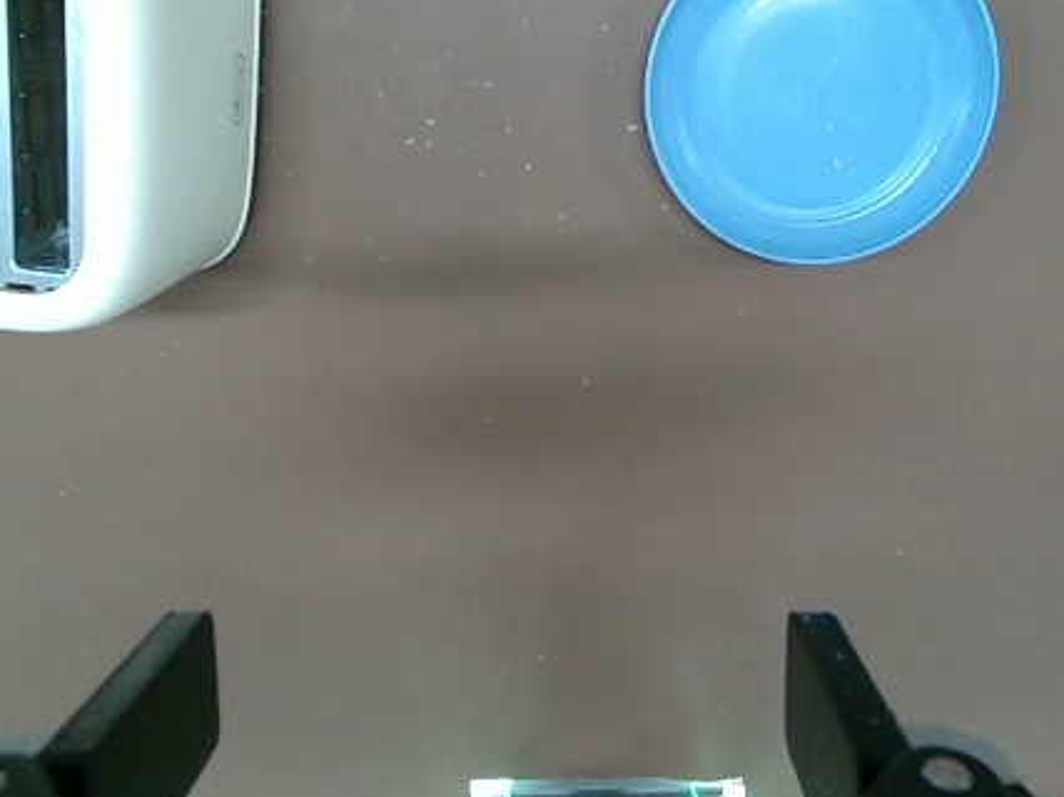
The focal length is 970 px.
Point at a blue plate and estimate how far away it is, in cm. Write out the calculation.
Pixel: (826, 63)
Endpoints: (646, 85), (997, 85)
Apparent size = 997 - 646 = 351 px
Real size ≈ 19.8 cm
Depth = focal length * real size / apparent size = 970 * 19.8 / 351 = 54.7 cm
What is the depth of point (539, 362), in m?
0.611
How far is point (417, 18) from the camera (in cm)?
55.9
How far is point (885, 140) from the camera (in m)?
0.564
